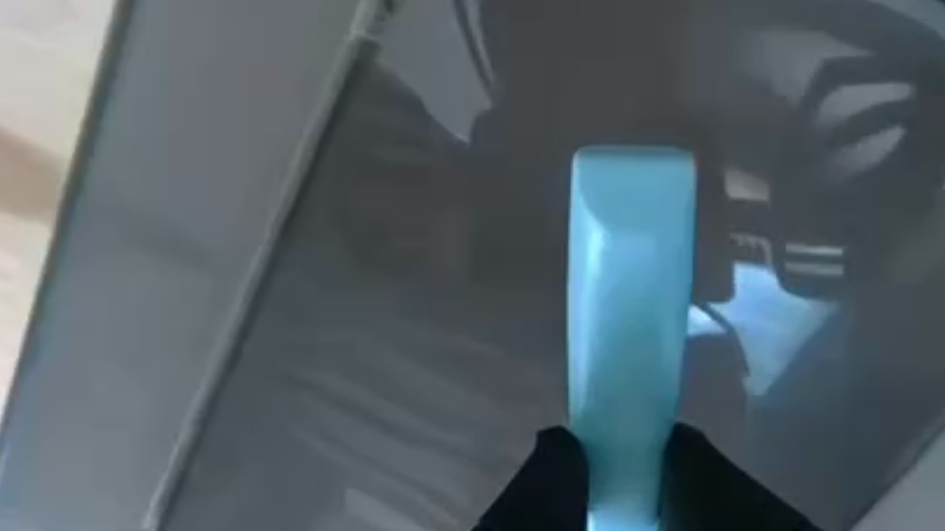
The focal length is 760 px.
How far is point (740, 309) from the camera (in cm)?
12.8
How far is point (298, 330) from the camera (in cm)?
13.4
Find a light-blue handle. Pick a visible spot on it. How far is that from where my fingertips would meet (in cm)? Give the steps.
Where the fingertips would meet: at (618, 469), depth ≈ 11.0 cm
Light-blue handle: at (632, 181), depth ≈ 8.5 cm
Forward = object depth - fingertip depth = 8.5 - 11.0 = -2.5 cm
Right of the fingertips ≈ -0.1 cm
Down from the fingertips ≈ -3.7 cm
Straight-line distance = sqrt(forward^2 + right^2 + down^2) = sqrt((-2.5)^2 + (-0.1)^2 + (-3.7)^2) = 4.5 cm
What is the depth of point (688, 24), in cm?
10.9
